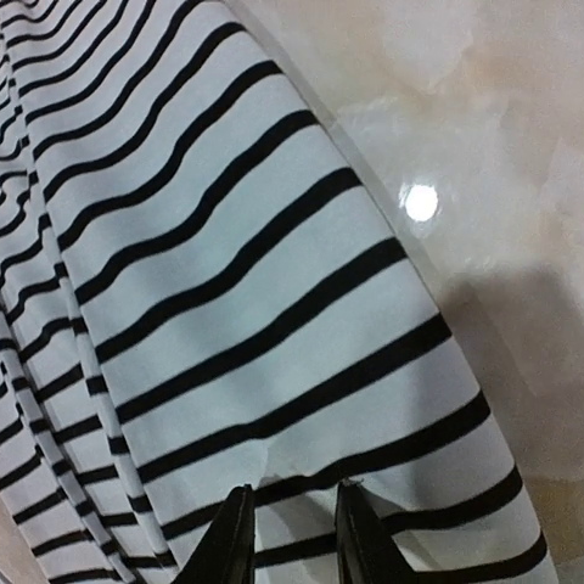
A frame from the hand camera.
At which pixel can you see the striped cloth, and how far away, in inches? (241, 280), 4.1 inches
